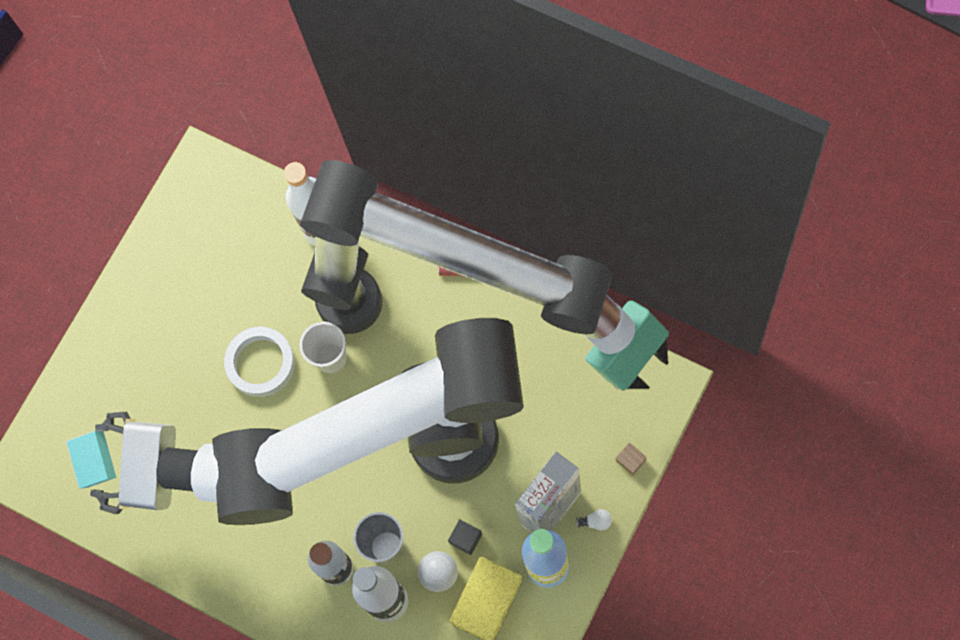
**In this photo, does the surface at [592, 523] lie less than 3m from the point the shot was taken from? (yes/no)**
Yes.

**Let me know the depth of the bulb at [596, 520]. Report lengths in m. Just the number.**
2.36

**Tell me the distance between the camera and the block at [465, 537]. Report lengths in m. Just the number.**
2.36

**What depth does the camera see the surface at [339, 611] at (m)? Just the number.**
2.38

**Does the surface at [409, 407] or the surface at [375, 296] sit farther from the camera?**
surface at [375, 296]

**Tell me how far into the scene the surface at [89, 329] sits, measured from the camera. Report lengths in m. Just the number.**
2.53

